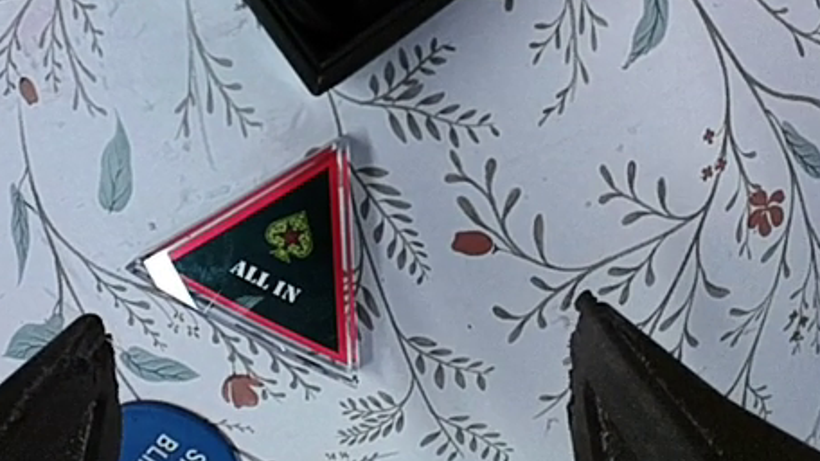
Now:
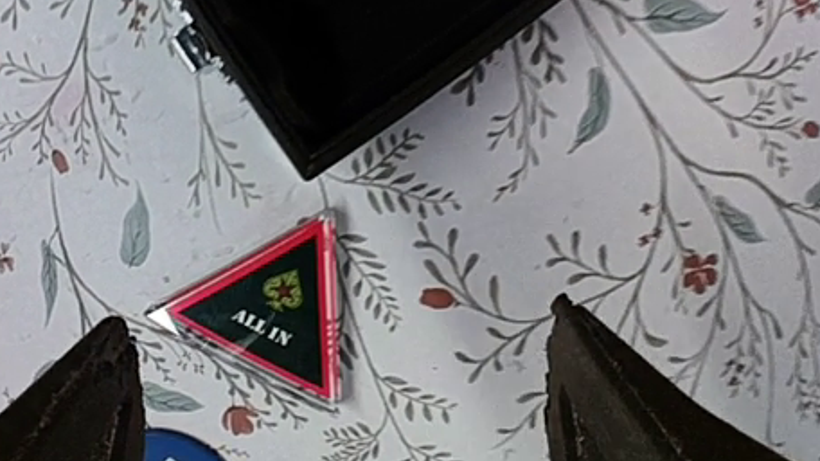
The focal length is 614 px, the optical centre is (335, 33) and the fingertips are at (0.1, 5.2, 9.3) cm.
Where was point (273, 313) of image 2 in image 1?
[279, 265]
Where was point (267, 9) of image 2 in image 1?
out of view
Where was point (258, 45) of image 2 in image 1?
out of view
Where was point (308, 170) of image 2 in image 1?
[317, 83]
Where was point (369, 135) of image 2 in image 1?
[390, 40]
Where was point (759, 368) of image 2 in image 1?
out of view
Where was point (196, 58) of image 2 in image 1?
out of view
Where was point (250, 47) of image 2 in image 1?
out of view
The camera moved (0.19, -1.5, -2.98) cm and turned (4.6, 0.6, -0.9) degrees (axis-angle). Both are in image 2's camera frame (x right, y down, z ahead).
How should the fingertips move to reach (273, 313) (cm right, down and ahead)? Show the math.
In image 1: (279, 265)
Lens distortion: too large to triangulate
Depth ≈ 17.7 cm
Right of the camera ≈ -1.9 cm
Down from the camera ≈ 8.7 cm
Offset = (right, down, depth) - fingertips = (-1.9, 8.7, 17.7) - (0.1, 5.2, 9.3) = (-2.0, 3.5, 8.4) cm
Would the fingertips close on that exact spot? no
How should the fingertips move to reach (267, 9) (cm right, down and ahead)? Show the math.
In image 1: out of view, so can't triangulate
Depth ≈ 16.4 cm
Right of the camera = (x - centre x) · depth / focal length = (267 - 335) · 16.4 / 614 = -1.8 cm
Down from the camera = (y - centre y) · depth / focal length = (9 - 33) · 16.4 / 614 = -0.6 cm
Offset = (right, down, depth) - fingertips = (-1.8, -0.6, 16.4) - (0.1, 5.2, 9.3) = (-1.9, -5.8, 7.1) cm
Would the fingertips close on that exact spot? no
